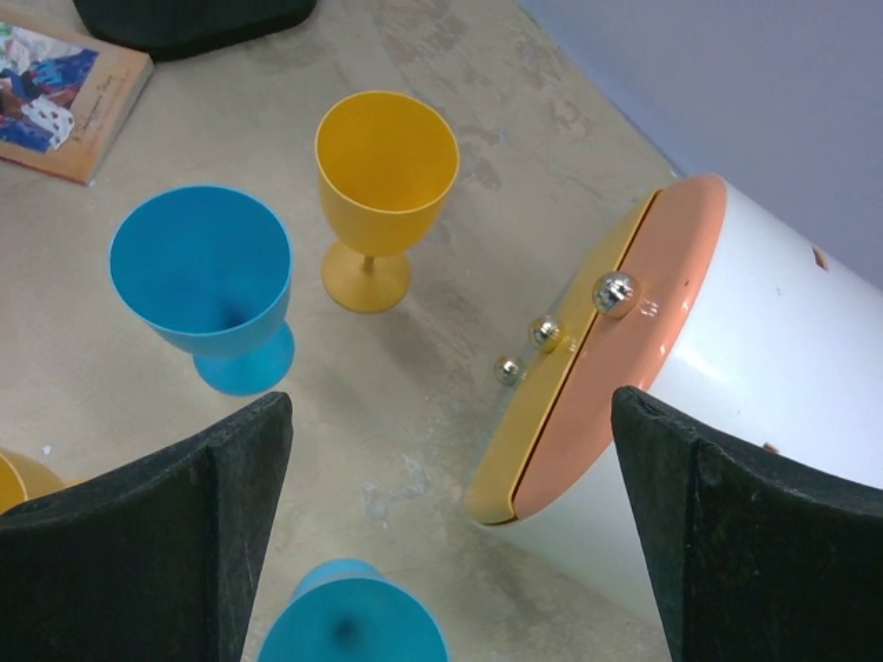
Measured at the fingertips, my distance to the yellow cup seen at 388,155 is two hundred fifty-three millimetres.
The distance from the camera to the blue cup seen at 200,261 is three hundred twenty-three millimetres.
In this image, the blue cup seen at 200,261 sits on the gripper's left.
